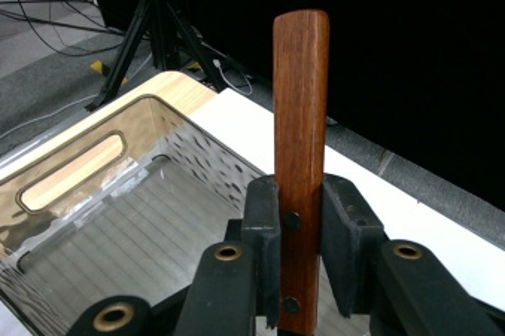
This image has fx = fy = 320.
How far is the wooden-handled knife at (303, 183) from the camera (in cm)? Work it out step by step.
Actual span ≈ 1.2 cm
Opposite edges: (277, 183), (322, 183)
Apparent span = 322 - 277 = 45 px
Depth = focal length · actual span / apparent span = 320 · 1.2 / 45 = 8.5 cm
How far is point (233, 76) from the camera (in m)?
1.444
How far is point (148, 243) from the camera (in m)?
0.265
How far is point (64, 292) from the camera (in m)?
0.236
